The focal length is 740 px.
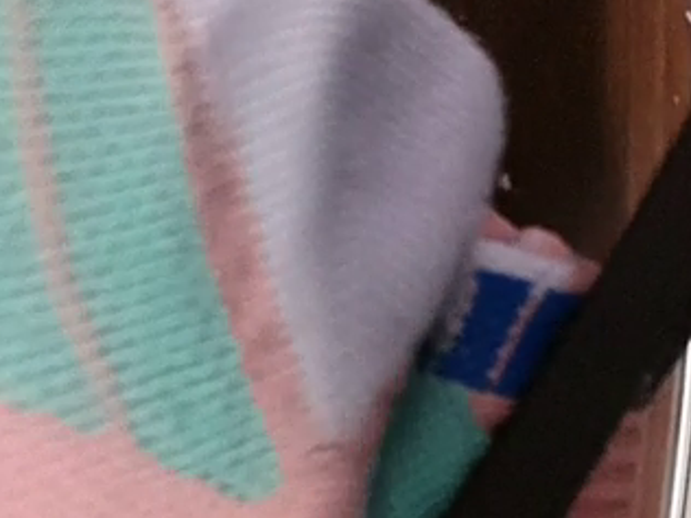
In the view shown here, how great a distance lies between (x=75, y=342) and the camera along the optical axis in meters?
0.05

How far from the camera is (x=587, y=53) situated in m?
0.13

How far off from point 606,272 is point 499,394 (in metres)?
0.02

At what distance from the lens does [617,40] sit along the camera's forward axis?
14.6 cm

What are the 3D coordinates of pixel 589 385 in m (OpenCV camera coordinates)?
(0.024, 0.012, 0.068)

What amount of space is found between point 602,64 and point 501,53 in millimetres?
41

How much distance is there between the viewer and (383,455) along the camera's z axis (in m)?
0.08

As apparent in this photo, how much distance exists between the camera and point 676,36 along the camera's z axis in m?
0.18

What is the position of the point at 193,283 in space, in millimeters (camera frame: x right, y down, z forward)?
(-13, 2, 60)

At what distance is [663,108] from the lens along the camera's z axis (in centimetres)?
16.9

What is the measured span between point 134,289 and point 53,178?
0.01 metres

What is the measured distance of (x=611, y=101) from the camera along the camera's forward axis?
143 mm

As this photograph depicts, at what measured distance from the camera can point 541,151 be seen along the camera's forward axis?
119mm

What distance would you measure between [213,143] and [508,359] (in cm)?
3.8

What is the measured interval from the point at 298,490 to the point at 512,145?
0.220ft

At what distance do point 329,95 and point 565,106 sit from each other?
0.244ft

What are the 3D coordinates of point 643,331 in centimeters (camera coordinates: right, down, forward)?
(2.9, 0.7, 6.6)

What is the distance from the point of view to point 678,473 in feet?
0.61
